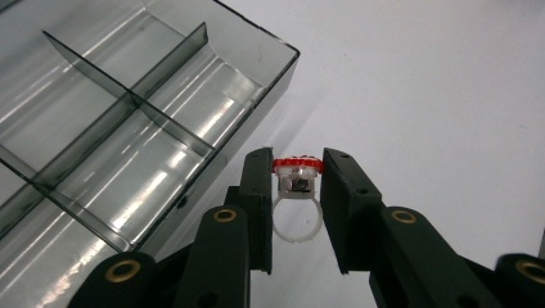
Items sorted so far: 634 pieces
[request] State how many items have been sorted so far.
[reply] 634 pieces have been sorted so far.
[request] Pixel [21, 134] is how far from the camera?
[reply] Looks like 15.0 centimeters.
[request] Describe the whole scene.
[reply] Two black gripper fingers reach in from the bottom of the view and hold a small ring-shaped item with a red top and a clear body. To the left is a see-through grey plastic box split into compartments, which look empty. Everything is set against a plain white surface.
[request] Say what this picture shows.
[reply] A black two-fingered gripper holds a small clear ring with a red top over a white surface, near a smoky see-through divided box.
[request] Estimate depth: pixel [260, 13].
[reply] Maybe 20.5 centimeters.
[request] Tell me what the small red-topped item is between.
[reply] It is between the two black fingers of the gripper.
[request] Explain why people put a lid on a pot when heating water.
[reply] A lid keeps the heat in, so the water boils sooner.
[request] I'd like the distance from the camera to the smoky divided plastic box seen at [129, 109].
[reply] Approximately 15.2 centimeters.
